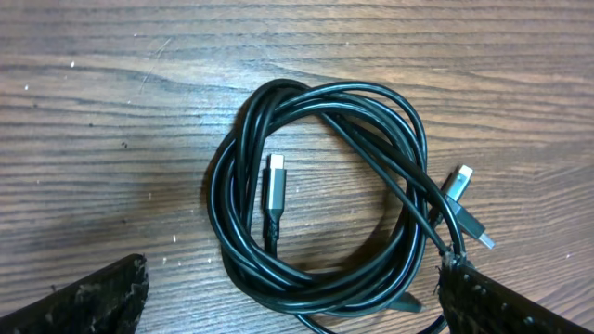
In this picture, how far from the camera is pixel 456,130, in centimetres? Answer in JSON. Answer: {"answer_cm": 19.8}
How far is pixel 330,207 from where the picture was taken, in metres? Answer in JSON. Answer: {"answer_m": 0.168}
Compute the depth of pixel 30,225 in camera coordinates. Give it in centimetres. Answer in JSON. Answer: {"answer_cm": 12.3}
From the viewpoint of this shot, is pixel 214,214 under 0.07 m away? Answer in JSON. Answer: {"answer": false}
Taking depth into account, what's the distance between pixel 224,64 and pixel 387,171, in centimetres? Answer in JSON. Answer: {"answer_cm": 10.8}
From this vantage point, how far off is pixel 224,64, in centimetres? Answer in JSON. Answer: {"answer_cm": 15.0}
